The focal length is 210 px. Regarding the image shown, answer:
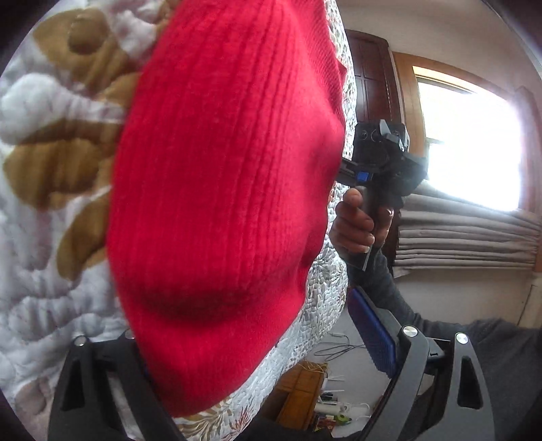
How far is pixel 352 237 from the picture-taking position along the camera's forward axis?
26.2 centimetres

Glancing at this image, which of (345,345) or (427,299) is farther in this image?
(345,345)

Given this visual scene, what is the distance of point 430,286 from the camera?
1.077 m

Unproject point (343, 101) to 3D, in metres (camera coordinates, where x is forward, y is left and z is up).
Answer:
(0.284, -0.121, 0.215)

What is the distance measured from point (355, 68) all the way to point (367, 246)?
1327 mm

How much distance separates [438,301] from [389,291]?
4.207 ft

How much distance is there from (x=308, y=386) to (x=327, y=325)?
1312 mm

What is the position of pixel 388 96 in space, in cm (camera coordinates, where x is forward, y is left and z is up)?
(95.8, -74.9, 84.9)

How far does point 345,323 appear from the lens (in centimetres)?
160.4

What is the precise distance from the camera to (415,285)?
1.104 m

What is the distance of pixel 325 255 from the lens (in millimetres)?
527

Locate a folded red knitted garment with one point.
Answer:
(220,190)

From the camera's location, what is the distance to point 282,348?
0.951ft

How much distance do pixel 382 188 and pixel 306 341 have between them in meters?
0.491

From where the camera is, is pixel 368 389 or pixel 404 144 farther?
pixel 368 389

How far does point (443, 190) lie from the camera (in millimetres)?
881

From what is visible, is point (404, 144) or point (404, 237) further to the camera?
point (404, 237)

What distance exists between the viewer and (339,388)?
1716mm
